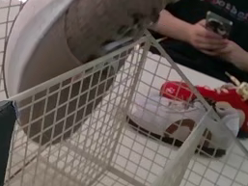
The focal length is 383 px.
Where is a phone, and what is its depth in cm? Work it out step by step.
Pixel: (219, 25)
Endpoints: (206, 19), (230, 30)
Size in pixels = sqrt((230 - 206)^2 + (30 - 19)^2) = 26 px
True size: about 7.2 cm
Distance = focal length * true size / size in pixels = 383 * 7.2 / 26 = 106.1 cm
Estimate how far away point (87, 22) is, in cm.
24.2
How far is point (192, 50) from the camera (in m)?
1.124
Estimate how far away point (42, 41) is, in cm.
25.1
